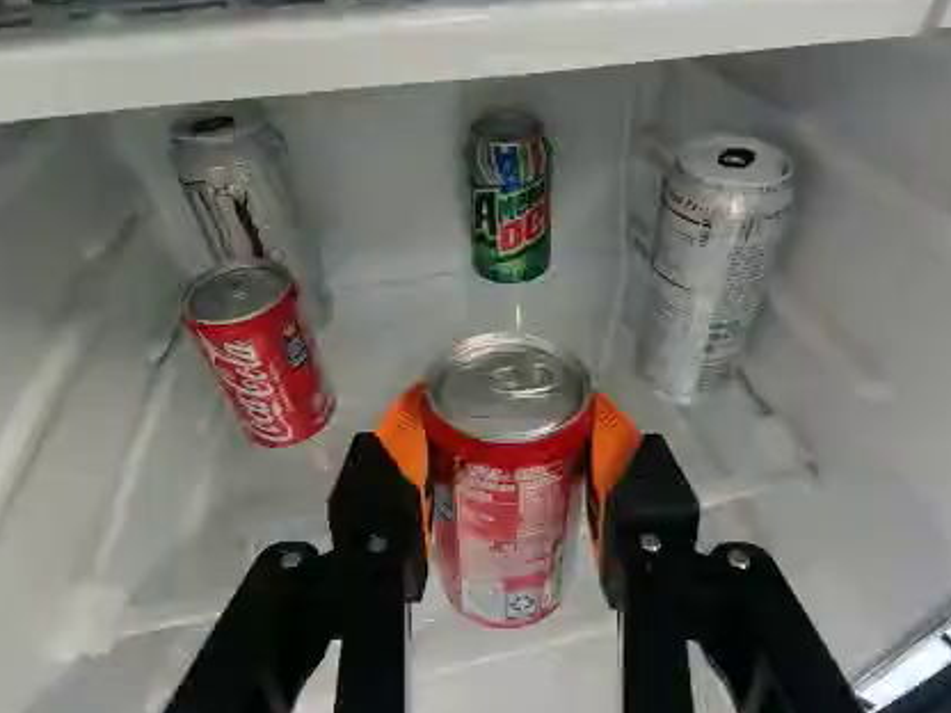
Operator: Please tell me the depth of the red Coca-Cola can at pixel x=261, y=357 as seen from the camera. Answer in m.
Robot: Around 0.292 meters
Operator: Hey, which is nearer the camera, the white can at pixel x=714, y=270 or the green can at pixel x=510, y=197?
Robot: The white can
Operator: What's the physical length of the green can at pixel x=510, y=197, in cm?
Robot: Around 13.5 centimeters
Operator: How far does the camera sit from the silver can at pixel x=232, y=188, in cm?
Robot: Around 32.8 centimeters
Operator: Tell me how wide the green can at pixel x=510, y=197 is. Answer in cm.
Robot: Around 6.1 centimeters
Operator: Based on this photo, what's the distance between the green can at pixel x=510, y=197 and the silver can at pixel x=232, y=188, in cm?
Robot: Around 19.3 centimeters
